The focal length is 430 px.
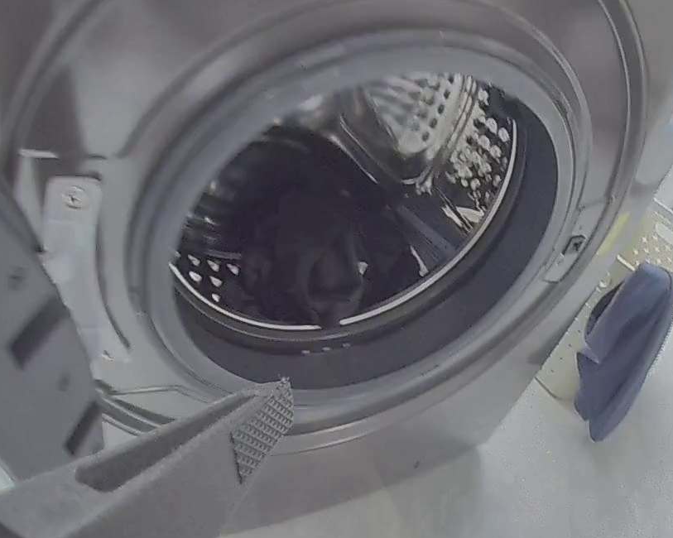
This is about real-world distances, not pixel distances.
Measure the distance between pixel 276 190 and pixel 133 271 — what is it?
32.6 centimetres

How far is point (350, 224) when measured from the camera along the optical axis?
0.499 m

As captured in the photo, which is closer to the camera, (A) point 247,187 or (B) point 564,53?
(B) point 564,53

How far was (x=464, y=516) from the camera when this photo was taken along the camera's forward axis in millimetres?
613

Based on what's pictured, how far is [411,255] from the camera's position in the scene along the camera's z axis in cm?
48.9

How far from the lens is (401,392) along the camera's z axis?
16.67 inches

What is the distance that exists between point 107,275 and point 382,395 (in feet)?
0.881

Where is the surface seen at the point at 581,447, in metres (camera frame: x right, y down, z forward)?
(0.427, 0.359, 0.713)

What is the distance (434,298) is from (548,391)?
534 mm

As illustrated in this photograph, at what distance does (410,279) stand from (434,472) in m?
0.371

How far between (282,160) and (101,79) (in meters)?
0.381

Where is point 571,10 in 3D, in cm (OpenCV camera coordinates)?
(12.4, -14.3, 18.5)

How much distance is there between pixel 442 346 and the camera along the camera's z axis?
40.7 cm

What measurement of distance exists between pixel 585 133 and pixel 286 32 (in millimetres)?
225

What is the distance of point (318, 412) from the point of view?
0.396 meters

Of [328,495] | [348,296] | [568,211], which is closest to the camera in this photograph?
[568,211]

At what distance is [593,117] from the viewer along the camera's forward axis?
0.254m

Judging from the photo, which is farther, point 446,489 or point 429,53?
point 446,489

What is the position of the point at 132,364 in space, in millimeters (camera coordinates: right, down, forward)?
(-131, 63, 283)

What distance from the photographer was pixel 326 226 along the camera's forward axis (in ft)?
1.641

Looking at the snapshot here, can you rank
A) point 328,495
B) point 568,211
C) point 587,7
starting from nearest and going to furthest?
point 587,7 < point 568,211 < point 328,495

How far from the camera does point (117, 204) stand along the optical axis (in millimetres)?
203

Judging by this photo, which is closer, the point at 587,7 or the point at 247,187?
the point at 587,7
